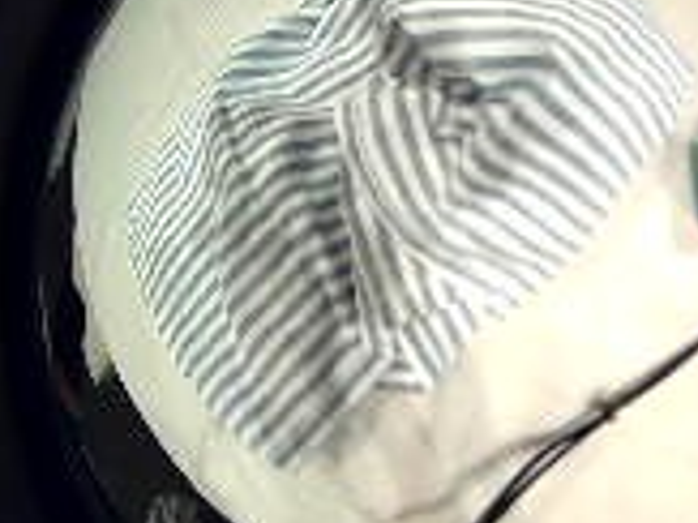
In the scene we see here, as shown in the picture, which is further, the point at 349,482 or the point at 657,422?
the point at 349,482

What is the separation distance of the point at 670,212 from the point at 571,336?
0.110 meters

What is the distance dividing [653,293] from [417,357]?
154 millimetres

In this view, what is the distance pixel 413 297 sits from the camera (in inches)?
7.73

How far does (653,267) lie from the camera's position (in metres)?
0.158

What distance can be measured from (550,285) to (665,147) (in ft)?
0.434

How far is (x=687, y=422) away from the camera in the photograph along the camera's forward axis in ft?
0.468

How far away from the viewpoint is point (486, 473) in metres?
0.200

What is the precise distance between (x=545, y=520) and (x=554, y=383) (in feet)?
0.351

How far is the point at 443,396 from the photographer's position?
21.2 centimetres

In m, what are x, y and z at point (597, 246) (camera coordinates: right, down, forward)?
(0.148, -0.009, 0.175)

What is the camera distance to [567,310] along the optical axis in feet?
0.591

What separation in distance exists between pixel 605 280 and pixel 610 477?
14.2 centimetres

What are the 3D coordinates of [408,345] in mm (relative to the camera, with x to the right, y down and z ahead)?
(31, 46, 198)

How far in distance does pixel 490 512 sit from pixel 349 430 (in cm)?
10.6

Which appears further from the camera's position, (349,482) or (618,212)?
(349,482)

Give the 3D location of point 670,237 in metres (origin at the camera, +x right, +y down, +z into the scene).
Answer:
(0.197, -0.015, 0.154)

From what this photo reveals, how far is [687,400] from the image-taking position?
0.144 metres

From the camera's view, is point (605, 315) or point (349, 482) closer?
point (605, 315)

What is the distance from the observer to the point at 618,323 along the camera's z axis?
6.53 inches

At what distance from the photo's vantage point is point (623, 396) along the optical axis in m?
0.159
